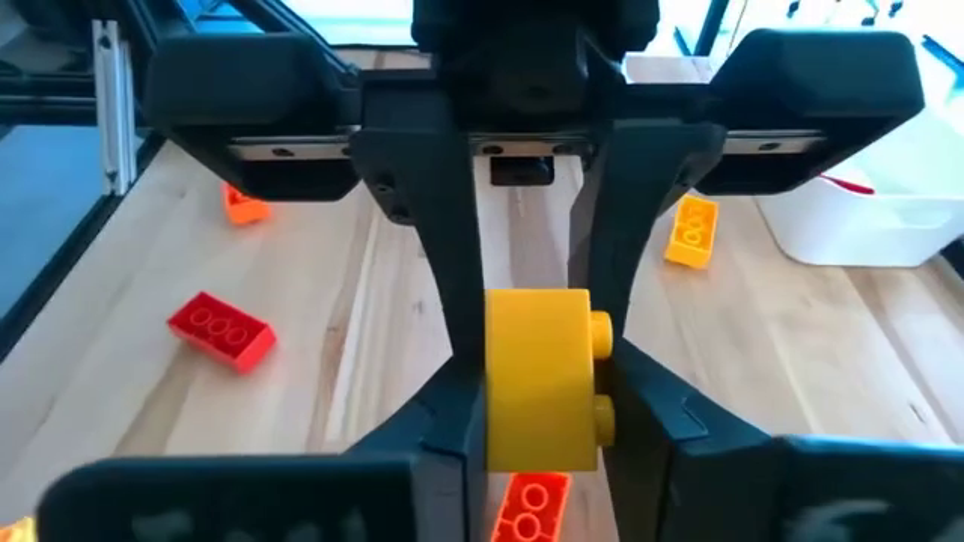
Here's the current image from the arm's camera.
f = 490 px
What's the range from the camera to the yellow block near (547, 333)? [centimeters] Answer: 9.2
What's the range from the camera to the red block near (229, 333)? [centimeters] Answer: 32.4
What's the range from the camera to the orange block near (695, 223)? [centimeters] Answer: 41.5
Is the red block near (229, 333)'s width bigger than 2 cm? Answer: yep
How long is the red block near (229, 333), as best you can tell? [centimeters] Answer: 6.8
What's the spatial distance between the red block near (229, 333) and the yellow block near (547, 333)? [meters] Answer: 0.298
